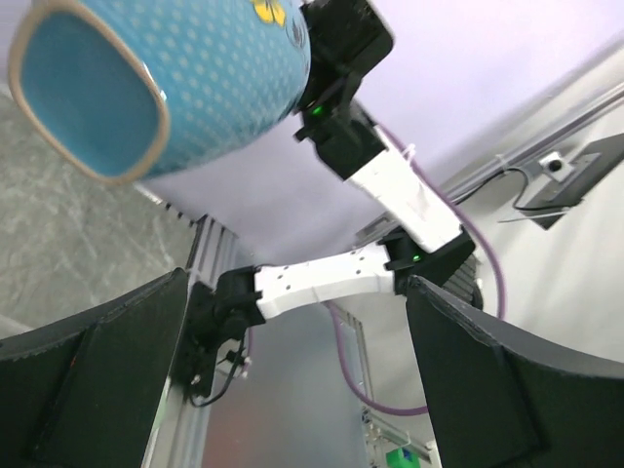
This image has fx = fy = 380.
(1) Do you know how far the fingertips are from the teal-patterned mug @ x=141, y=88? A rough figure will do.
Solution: The teal-patterned mug @ x=141, y=88 sits 0.08 meters from the gripper's fingertips.
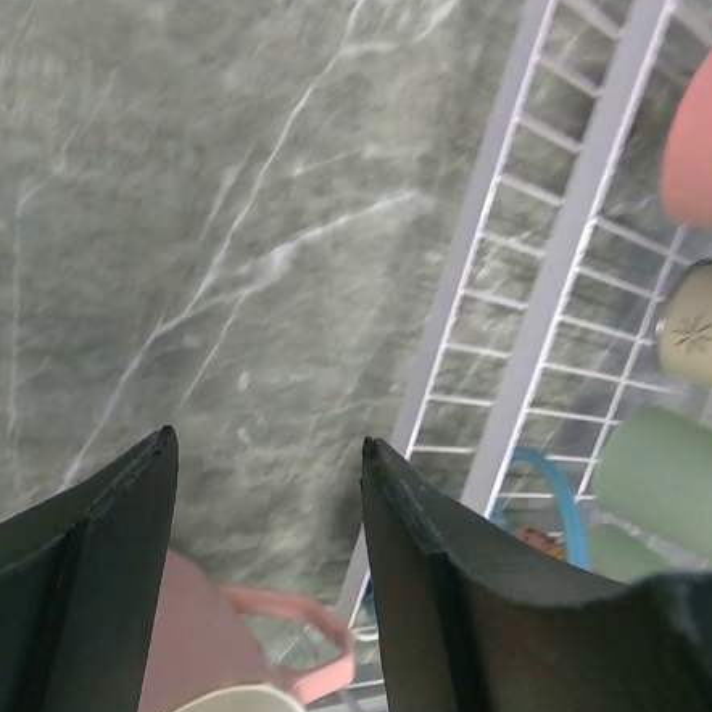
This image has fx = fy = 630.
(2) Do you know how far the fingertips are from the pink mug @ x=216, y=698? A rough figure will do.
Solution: The pink mug @ x=216, y=698 sits 0.11 meters from the gripper's fingertips.
